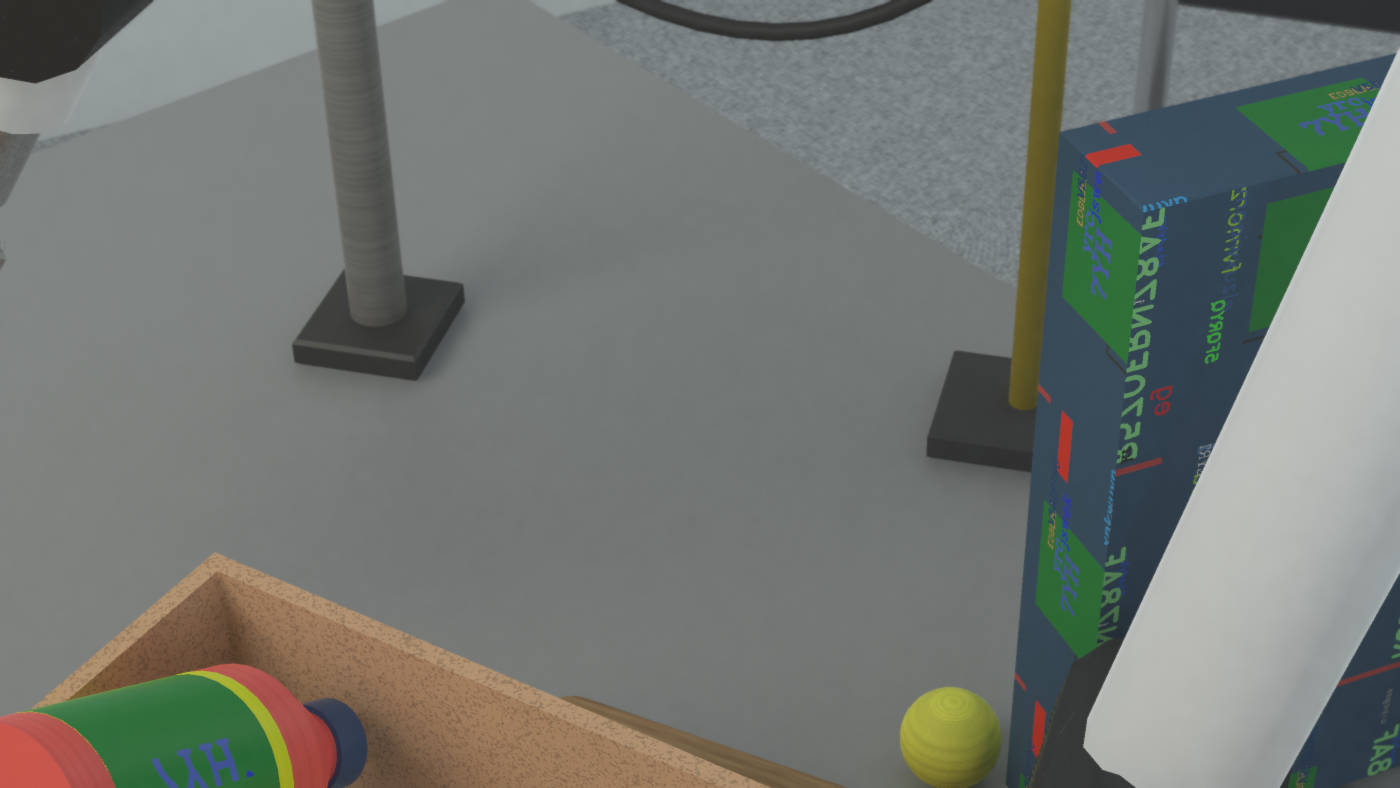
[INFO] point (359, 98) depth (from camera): 44 inches
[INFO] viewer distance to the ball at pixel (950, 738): 36 inches
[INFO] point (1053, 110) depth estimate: 41 inches
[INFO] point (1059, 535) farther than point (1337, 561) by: 7 inches
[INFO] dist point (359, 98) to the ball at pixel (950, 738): 16 inches
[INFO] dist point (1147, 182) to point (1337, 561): 5 inches
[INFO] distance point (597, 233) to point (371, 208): 7 inches
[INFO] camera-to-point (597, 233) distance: 50 inches
